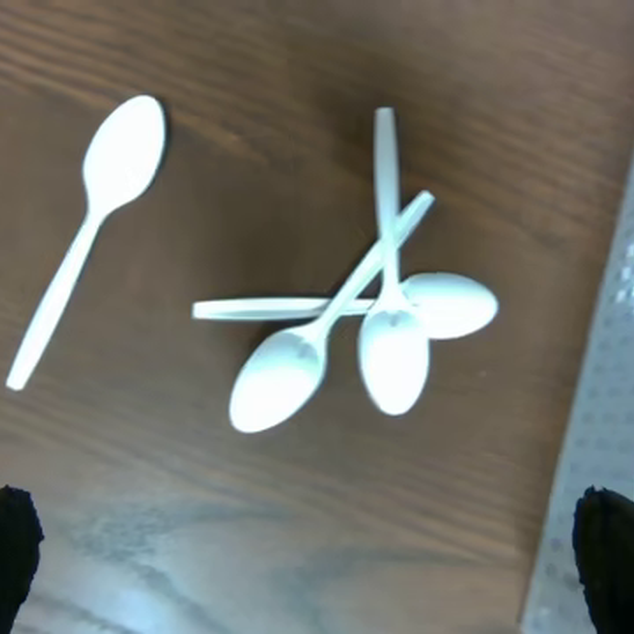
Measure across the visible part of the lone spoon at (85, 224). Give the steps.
Physical size ≈ 15.5 cm
Endpoints: (16, 353), (155, 98)
Size in the image = sqrt((155 - 16)^2 + (353 - 98)^2) = 290 px
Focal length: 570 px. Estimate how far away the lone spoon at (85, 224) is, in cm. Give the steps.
Distance from the camera = focal length * physical size / size in the image = 570 * 15.5 / 290 = 30.5 cm
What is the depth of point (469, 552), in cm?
30.6
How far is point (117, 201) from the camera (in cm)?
30.7
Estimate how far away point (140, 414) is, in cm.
30.0
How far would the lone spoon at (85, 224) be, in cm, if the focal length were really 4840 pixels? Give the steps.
Distance from the camera = focal length * physical size / size in the image = 4840 * 15.5 / 290 = 258.7 cm
